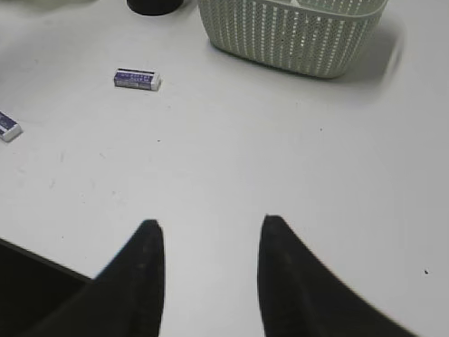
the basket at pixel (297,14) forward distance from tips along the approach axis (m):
0.347
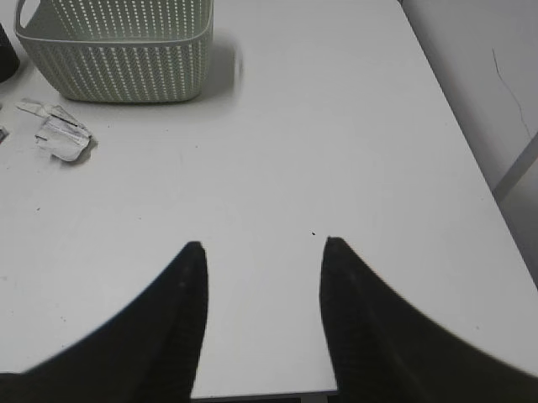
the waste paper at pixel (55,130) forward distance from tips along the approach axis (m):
0.329
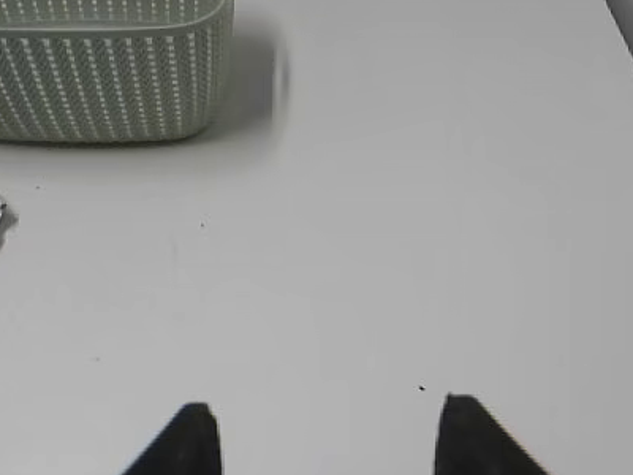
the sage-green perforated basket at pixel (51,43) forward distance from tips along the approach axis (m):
0.345
